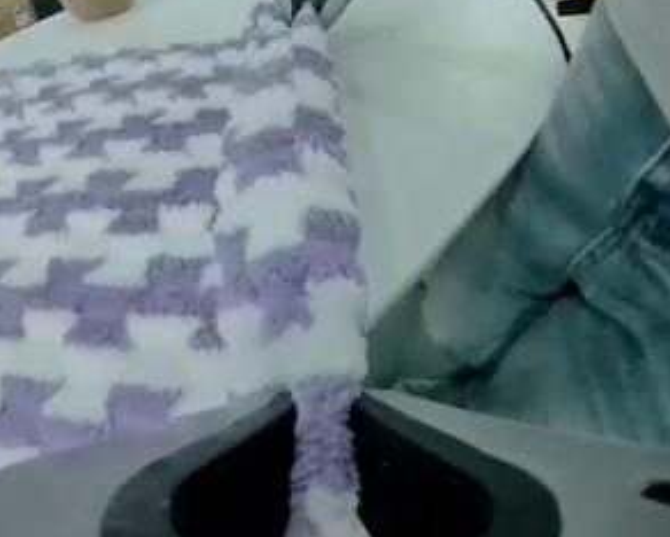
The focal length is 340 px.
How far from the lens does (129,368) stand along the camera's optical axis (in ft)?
0.415

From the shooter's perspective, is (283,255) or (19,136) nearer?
(283,255)

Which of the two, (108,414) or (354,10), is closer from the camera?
(108,414)

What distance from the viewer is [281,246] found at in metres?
0.125

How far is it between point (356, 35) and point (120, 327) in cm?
31.2

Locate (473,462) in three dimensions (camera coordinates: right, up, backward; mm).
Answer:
(28, -39, -65)

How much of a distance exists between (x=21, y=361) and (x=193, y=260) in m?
0.091

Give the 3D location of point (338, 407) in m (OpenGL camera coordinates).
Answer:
(0.001, -0.042, -0.104)

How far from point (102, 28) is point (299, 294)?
0.407 m

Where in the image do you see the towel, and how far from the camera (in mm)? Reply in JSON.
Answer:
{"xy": [58, 237], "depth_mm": 137}

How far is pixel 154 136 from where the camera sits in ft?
0.555

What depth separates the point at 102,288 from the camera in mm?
134

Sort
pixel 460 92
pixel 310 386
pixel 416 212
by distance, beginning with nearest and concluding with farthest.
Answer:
pixel 310 386 < pixel 416 212 < pixel 460 92

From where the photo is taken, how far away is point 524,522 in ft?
0.156

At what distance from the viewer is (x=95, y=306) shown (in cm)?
13.1

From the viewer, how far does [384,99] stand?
0.744ft

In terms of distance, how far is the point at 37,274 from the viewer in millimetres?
131

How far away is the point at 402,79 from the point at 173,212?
0.202 m
